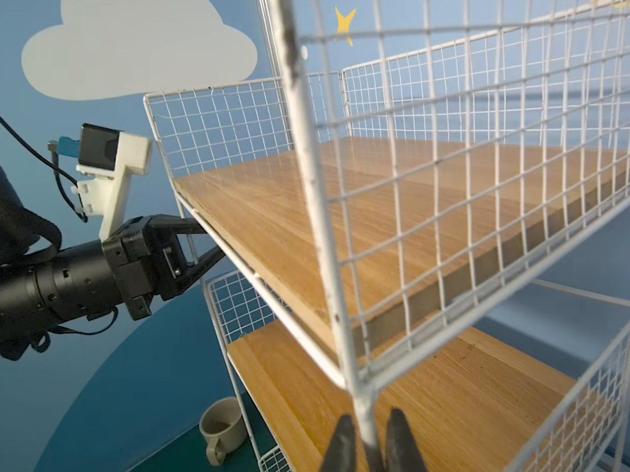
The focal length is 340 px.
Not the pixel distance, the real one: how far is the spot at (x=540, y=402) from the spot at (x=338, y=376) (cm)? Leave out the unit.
23.0

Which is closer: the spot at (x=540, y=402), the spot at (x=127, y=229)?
spot at (x=540, y=402)

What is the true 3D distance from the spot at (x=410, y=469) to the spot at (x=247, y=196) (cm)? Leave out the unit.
20.2

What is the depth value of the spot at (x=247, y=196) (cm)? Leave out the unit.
24.4

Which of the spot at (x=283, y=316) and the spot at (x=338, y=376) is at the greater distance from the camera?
spot at (x=283, y=316)

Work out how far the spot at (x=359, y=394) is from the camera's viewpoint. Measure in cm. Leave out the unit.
7.9

